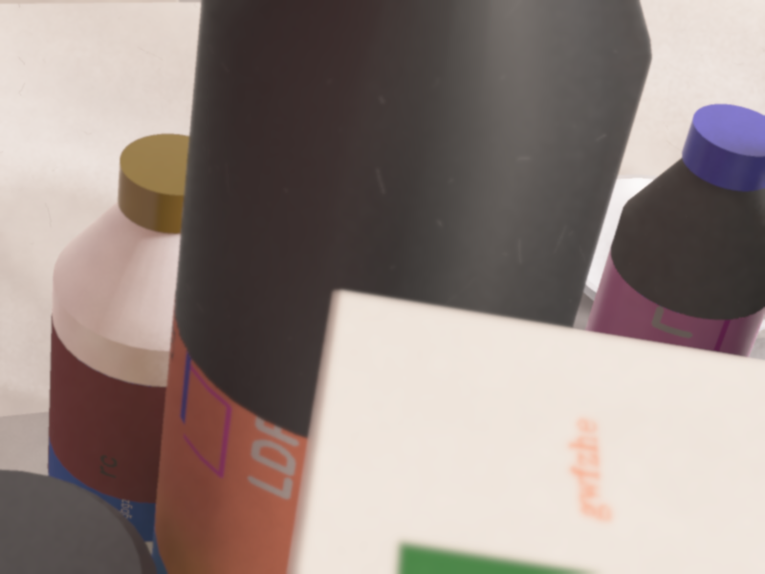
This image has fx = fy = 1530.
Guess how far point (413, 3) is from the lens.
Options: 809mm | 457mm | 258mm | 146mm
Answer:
258mm
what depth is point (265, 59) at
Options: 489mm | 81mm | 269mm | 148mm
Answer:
269mm
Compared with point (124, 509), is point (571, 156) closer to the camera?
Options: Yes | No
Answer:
Yes
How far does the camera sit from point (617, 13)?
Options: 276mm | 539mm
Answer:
276mm
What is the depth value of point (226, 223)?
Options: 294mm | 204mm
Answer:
294mm
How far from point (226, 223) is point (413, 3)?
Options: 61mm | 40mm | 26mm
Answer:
61mm
